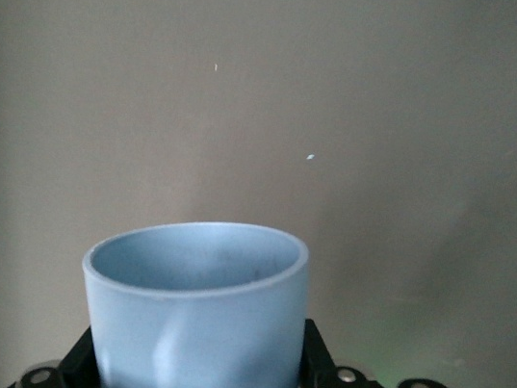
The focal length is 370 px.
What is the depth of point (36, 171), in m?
0.59
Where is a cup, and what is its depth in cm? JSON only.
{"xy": [197, 303], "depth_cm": 11.2}
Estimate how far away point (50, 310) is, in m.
0.75
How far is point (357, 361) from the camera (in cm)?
63.4
